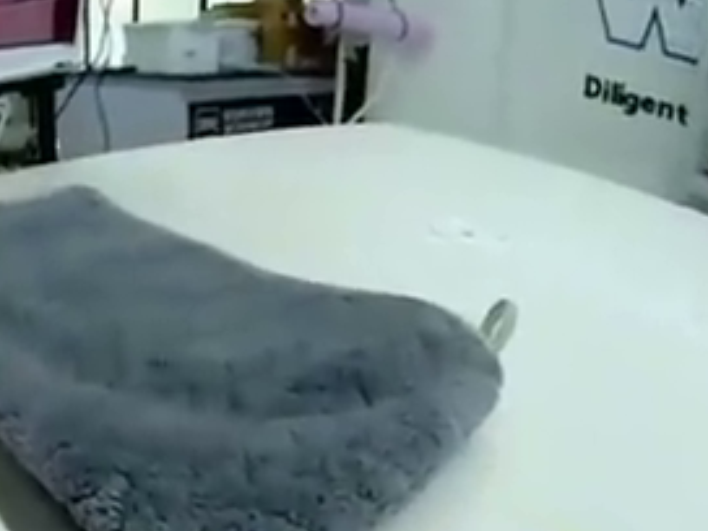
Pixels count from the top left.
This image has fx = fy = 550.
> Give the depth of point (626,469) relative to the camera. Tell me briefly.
It's roughly 0.225 m from the lens.
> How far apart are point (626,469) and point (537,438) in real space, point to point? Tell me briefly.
Estimated: 0.048 m.
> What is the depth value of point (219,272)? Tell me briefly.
The depth is 0.283 m.
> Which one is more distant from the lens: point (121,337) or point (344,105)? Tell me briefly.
Point (344,105) is farther.
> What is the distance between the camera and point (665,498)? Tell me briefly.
Its depth is about 0.207 m.
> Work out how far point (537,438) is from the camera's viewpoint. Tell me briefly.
0.242 m or so.
